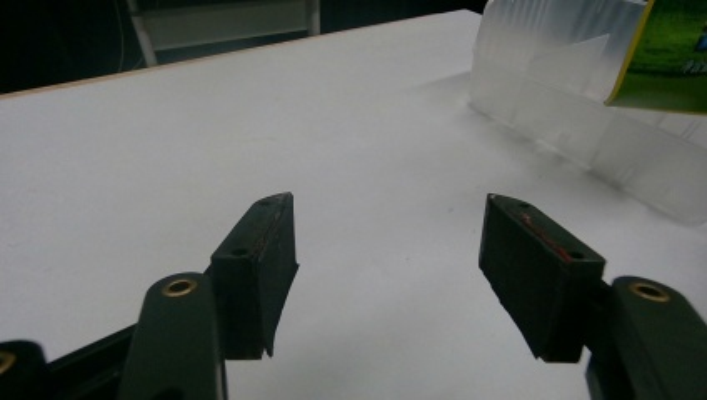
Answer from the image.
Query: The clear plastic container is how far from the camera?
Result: 12.5 inches
